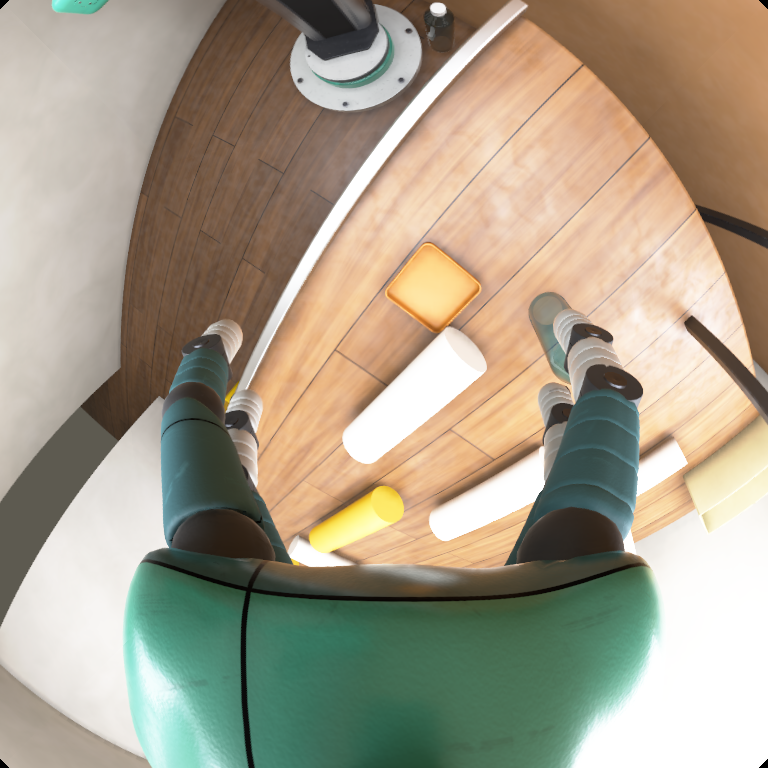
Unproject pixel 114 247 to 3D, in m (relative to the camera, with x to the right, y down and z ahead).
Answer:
(-1.480, -0.750, 1.228)

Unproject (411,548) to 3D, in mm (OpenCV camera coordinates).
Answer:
(95, 570, 1020)

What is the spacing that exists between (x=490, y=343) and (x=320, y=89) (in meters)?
1.103

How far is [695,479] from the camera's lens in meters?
0.559

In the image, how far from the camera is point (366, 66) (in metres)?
0.674

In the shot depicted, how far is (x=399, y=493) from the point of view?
0.819 meters

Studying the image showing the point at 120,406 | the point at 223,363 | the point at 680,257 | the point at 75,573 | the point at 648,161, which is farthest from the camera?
the point at 120,406

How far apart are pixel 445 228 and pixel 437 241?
0.076 feet

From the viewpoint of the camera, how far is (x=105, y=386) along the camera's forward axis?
7.348 feet

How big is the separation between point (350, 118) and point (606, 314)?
1.088 metres

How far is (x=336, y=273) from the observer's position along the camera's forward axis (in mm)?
494

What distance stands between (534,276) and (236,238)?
1.319 meters

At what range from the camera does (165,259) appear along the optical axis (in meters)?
1.376

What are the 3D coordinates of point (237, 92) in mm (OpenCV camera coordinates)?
(-600, -1193, 842)

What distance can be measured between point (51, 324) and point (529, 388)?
2.069 meters

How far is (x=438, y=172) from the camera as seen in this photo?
1.223 ft

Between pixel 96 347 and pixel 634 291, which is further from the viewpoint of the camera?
pixel 96 347

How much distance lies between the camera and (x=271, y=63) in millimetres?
761

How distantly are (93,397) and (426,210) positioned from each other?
3.741 m

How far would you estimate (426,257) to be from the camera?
0.450 m

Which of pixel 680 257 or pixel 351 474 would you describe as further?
pixel 351 474

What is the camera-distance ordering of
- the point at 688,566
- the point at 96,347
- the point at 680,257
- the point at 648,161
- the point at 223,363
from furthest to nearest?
the point at 96,347 → the point at 688,566 → the point at 680,257 → the point at 648,161 → the point at 223,363

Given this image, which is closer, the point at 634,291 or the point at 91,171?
the point at 634,291
